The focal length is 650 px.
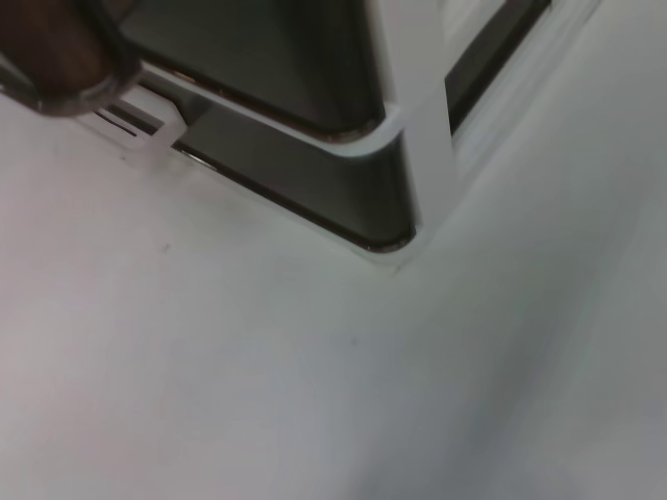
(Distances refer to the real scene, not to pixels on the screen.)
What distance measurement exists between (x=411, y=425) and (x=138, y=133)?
225 mm

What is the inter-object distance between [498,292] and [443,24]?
0.442ft

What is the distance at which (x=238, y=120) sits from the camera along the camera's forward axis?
0.281 meters

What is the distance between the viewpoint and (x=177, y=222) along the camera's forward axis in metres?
0.353

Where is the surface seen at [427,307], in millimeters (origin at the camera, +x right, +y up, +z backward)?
(54, -31, -313)

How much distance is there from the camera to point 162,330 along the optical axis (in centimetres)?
33.2

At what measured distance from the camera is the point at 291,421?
305 mm

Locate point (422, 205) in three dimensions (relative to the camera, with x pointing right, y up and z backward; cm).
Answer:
(4.8, 1.7, -29.4)

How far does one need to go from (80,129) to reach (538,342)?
0.927ft

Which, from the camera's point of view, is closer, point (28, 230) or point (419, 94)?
point (419, 94)

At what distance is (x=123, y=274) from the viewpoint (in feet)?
1.140

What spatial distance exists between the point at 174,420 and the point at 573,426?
0.600 feet

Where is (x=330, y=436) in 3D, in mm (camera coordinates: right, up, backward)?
(7, -89, -300)

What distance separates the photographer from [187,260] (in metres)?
0.344

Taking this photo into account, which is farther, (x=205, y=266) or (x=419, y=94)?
(x=205, y=266)

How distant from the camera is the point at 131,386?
32.5 centimetres

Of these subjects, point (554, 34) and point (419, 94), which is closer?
point (419, 94)

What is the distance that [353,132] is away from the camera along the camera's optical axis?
9.20 inches

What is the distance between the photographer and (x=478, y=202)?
1.075ft

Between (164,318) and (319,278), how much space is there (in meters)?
0.083

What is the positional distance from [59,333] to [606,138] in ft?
0.977
